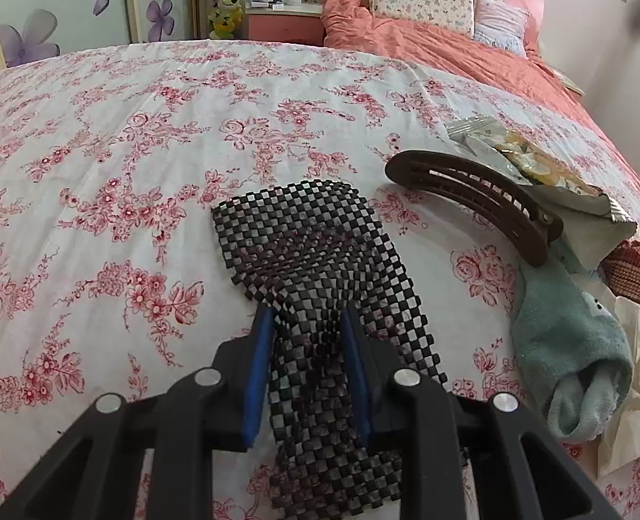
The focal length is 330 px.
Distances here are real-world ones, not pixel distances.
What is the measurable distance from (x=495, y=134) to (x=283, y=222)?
6.48 inches

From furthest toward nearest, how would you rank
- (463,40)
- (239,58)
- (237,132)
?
(463,40), (239,58), (237,132)

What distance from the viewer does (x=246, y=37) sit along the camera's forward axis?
1.564 m

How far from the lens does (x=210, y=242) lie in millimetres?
149

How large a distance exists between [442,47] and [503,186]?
61.45 inches

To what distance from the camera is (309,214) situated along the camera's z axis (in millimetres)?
161

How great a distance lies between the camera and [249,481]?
9.3 cm

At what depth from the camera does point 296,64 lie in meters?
0.284

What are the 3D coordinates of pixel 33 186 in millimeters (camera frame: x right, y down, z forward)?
(-191, -46, 154)

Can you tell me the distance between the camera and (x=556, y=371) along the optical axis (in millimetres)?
105

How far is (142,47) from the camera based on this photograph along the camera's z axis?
305 millimetres

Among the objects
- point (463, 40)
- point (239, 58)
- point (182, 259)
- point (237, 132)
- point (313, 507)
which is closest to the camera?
point (313, 507)

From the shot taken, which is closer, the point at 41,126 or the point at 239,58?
the point at 41,126

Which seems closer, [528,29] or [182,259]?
[182,259]

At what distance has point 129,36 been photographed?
102.6 centimetres

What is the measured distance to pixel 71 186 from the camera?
0.158 meters

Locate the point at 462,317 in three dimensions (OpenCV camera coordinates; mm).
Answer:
(67, 28, 143)

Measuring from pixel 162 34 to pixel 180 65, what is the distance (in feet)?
5.194

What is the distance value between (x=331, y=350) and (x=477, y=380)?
6.7 centimetres

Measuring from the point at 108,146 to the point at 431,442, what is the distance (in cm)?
23.8

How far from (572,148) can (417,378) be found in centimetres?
37.1

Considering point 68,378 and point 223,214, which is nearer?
point 68,378

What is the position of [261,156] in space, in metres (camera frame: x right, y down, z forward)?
(-0.035, -0.063, 0.191)
